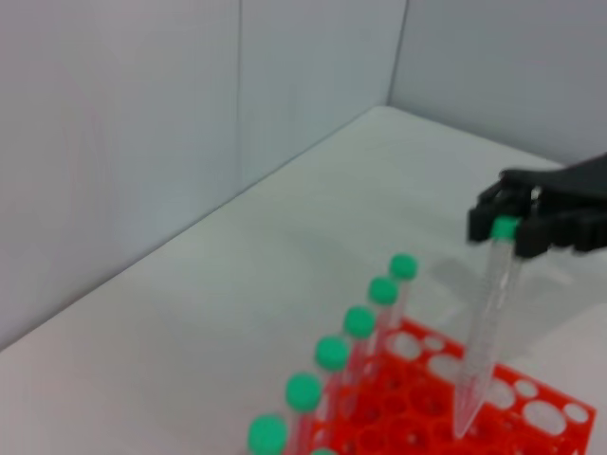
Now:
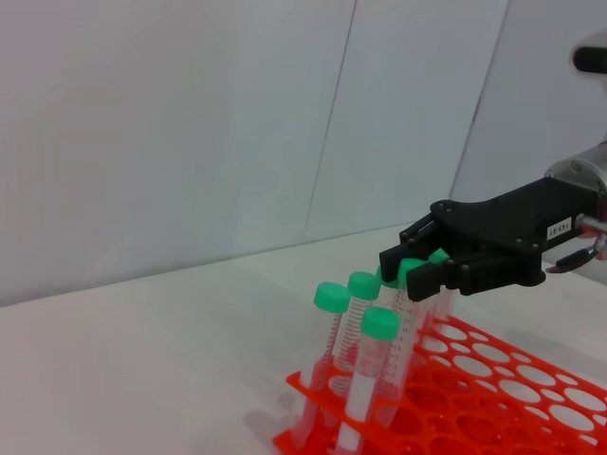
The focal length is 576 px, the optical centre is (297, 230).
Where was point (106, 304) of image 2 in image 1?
[28, 371]
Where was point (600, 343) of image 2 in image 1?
[557, 263]
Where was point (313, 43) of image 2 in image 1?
out of view
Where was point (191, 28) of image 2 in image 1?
[31, 37]
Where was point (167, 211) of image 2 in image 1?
[70, 238]
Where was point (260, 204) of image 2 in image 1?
[180, 181]
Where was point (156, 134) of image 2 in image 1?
[27, 171]
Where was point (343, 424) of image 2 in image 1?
out of view
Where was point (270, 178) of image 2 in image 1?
[185, 151]
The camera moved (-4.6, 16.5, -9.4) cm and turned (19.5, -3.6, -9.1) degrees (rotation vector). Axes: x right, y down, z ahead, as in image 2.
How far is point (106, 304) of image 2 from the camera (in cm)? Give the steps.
Same point in image 1: (28, 371)
Lens distortion: small
Corrected for the turn = (28, 371) rotated by (-19.5, 3.6, 9.1) degrees = (-1, 548)
Shift in y = 548 − 304 = 244 px
Pixels from centre = 548 − 230 = 318 px
Depth = (focal length × move down − pixels from centre × move ahead) / shift = (576 × 16.5 − 318 × (-9.4)) / 244 = (9504 − (-2989.2)) / 244 = 12493.2 / 244 = 51.2 cm
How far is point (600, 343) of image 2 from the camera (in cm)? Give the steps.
Same point in image 1: (557, 263)
Lens distortion: small
Corrected for the turn = (557, 263) rotated by (-19.5, 3.6, 9.1) degrees = (604, 527)
Shift in y = 527 − 343 = 184 px
Pixels from centre = 527 − 230 = 297 px
Depth = (focal length × move down − pixels from centre × move ahead) / shift = (576 × 16.5 − 297 × (-9.4)) / 184 = (9504 − (-2791.8)) / 184 = 12295.8 / 184 = 66.8 cm
